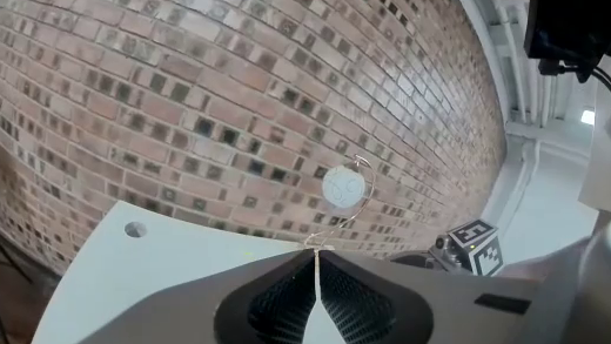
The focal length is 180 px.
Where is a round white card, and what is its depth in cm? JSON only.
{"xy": [342, 184], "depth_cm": 51.7}
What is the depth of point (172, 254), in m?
0.329
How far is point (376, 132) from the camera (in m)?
0.695
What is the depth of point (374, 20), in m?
0.546
